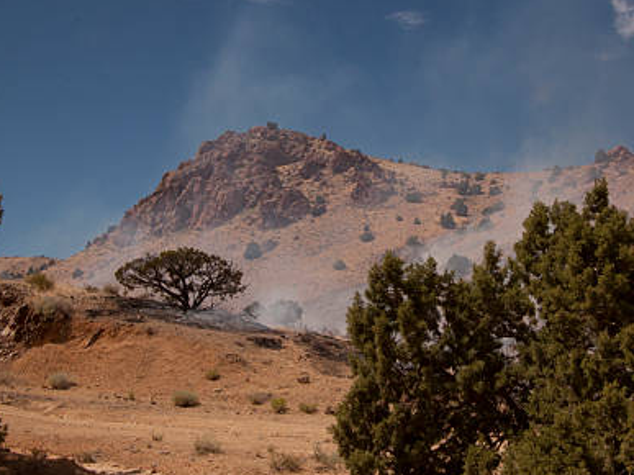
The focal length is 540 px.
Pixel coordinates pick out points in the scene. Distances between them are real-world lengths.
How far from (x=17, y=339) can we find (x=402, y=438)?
2590cm

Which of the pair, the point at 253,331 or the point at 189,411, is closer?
the point at 189,411

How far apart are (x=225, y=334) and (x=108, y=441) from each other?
17031 millimetres

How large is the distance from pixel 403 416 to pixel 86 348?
2361cm

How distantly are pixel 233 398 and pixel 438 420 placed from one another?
54.1 feet

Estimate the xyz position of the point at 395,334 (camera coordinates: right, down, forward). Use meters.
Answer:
(1.39, 1.70, 9.46)

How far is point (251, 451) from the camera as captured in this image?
1429 centimetres

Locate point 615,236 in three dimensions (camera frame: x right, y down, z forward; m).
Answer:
(4.45, -0.01, 7.78)

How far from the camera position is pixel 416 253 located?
7293cm

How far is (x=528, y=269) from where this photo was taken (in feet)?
29.7

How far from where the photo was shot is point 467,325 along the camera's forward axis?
9100mm

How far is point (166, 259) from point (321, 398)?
18990 millimetres

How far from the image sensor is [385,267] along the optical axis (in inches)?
368

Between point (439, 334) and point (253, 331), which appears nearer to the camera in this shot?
point (439, 334)

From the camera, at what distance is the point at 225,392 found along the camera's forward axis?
80.6ft

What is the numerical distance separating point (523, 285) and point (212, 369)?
2047cm

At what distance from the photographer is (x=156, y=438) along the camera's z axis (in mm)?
14981

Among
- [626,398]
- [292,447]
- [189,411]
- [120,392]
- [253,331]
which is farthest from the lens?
[253,331]

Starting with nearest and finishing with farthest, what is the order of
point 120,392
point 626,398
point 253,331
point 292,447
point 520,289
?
point 626,398 < point 520,289 < point 292,447 < point 120,392 < point 253,331

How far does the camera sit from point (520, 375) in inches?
338

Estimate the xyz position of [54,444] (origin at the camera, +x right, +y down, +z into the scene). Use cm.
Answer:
(-627, 497, 1363)

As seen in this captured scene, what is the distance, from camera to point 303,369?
29063 mm

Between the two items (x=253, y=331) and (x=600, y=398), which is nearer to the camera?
(x=600, y=398)
